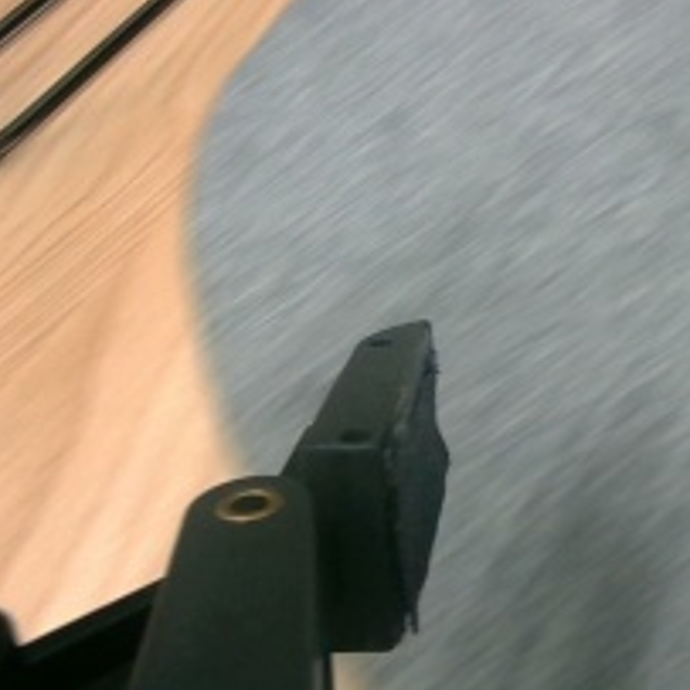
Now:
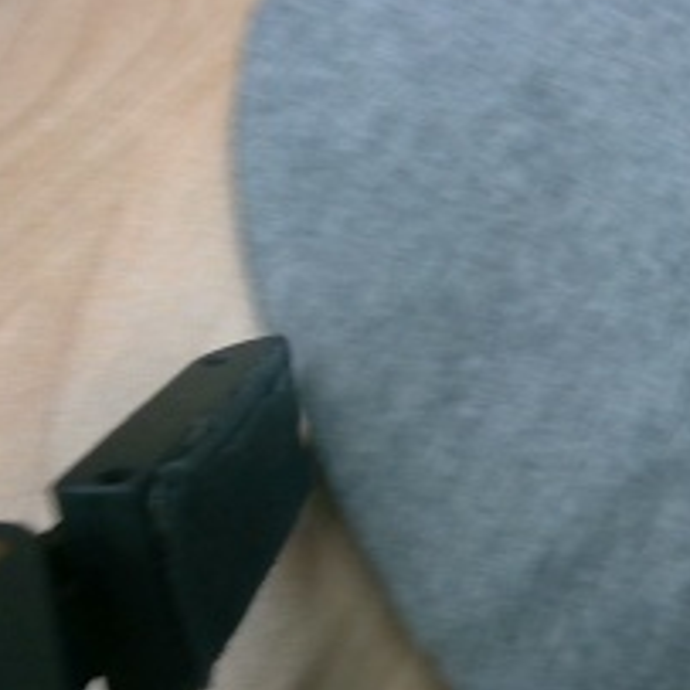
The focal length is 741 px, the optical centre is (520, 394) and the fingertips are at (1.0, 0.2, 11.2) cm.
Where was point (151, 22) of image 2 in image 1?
[156, 145]
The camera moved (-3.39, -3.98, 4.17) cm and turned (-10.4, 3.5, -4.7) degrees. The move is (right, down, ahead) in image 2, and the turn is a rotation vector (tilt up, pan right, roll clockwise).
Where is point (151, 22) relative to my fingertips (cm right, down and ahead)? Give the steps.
Match in image 1: (156, 145)
Lens distortion: small
Without the rotation = (156, 145) rotated by (10.4, -3.5, 4.7) degrees = (92, -64)
Shift in y = -64 - 22 = -86 px
Pixels from centre = -64 - 394 = -458 px
Depth = (focal length * move down - pixels from centre * move ahead) / shift = (741 * (-3.98) - (-458) * 4.17) / (-86) = (-2949.18 - (-1909.86)) / (-86) = -1039.32 / (-86) = 12.1 cm
Right of the camera = (x - centre x) * depth / focal length = (151 - 520) * 12.1 / 741 = -6.0 cm
Down from the camera = (y - centre y) * depth / focal length = (22 - 394) * 12.1 / 741 = -6.1 cm
From the fingertips = (right, down, depth) - fingertips = (-6.0, -6.1, 12.1) - (1.0, 0.2, 11.2) = (-7.0, -6.3, 0.9) cm
Between the fingers? no
